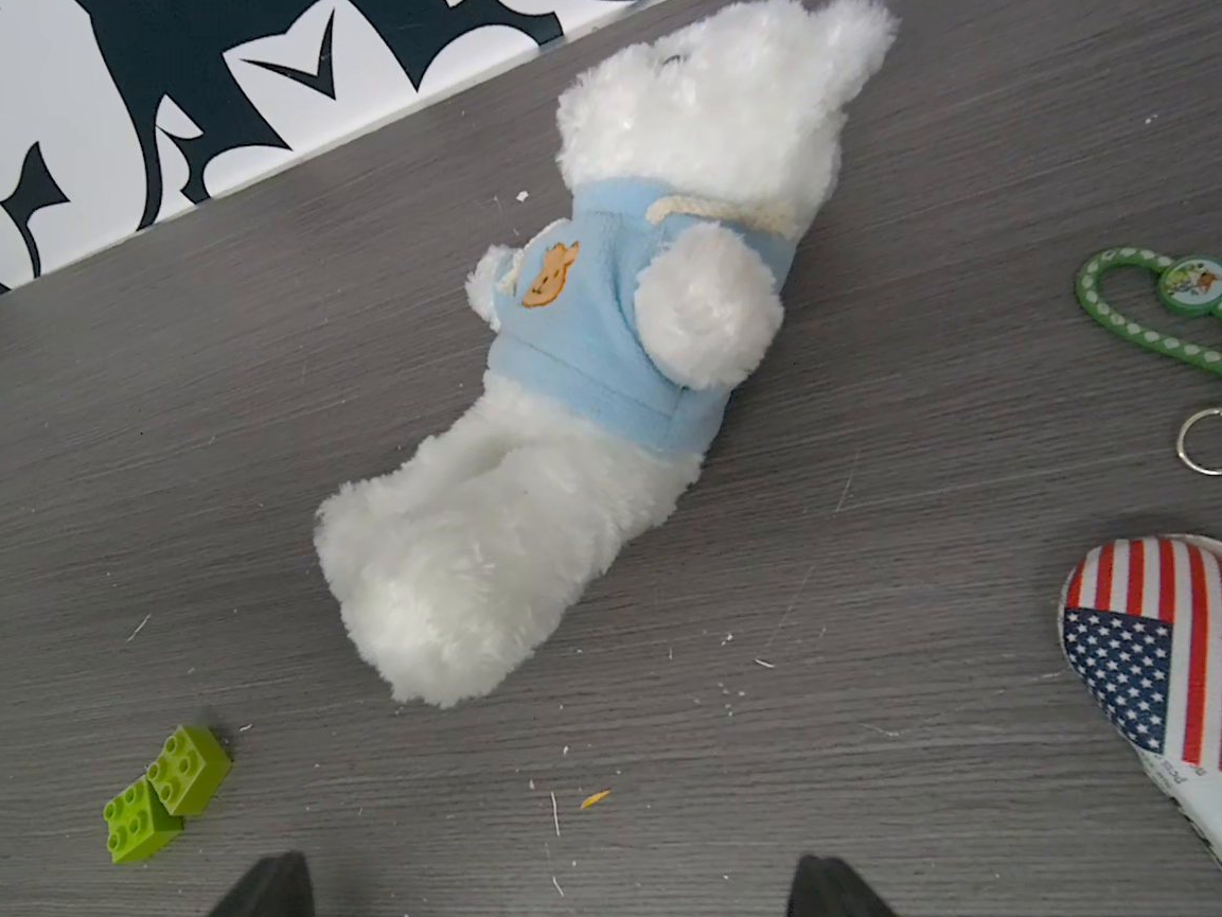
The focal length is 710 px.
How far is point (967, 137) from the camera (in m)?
0.342
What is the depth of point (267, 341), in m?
0.521
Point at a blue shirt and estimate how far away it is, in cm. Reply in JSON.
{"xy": [568, 349], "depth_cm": 28.1}
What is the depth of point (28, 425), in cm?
63.1
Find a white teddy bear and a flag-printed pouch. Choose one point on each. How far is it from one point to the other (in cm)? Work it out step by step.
White teddy bear: at (476, 596), depth ~ 22.0 cm
Flag-printed pouch: at (1197, 653), depth ~ 21.9 cm
Difference across the image ~ 22.3 cm
Depth difference = 22.0 - 21.9 = 0.1 cm
Total distance = sqrt(difference across the image**2 + depth difference**2) = sqrt(22.3**2 + 0.1**2) = 22.3 cm
